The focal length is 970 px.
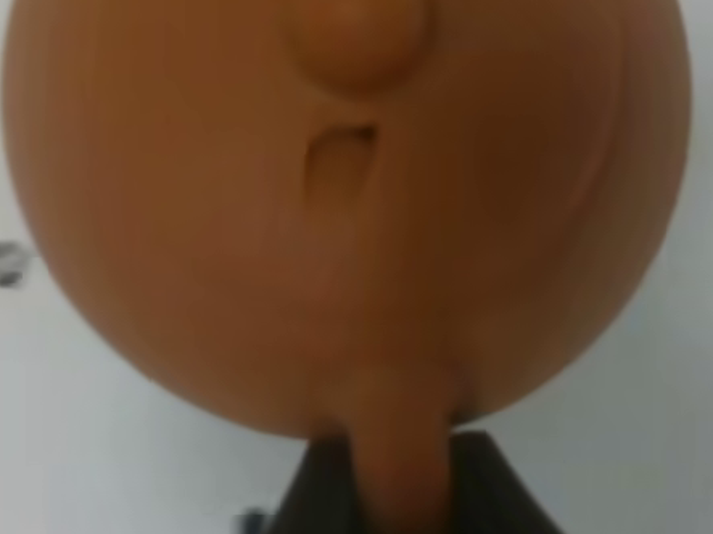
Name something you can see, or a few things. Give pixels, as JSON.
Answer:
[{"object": "teapot", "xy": [350, 119]}]

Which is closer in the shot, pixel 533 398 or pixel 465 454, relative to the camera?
pixel 465 454

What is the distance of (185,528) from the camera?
8.66 inches

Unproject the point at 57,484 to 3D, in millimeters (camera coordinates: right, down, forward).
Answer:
(-64, 47, 210)

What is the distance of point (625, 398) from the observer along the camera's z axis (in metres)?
0.26

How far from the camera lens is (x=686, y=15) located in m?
0.27

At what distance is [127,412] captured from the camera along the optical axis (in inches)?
8.46

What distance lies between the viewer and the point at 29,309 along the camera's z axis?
207 mm

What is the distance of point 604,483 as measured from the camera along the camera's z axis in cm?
26.1

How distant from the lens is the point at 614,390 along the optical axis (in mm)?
261

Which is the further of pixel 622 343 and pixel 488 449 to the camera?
pixel 622 343

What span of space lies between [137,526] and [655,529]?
139 millimetres

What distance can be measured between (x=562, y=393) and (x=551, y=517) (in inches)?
1.26

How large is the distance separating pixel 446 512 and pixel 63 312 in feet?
0.42

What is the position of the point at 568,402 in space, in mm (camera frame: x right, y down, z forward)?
(56, 36, 256)

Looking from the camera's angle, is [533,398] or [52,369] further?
[533,398]

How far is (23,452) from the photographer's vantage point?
207 mm

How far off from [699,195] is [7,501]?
192mm
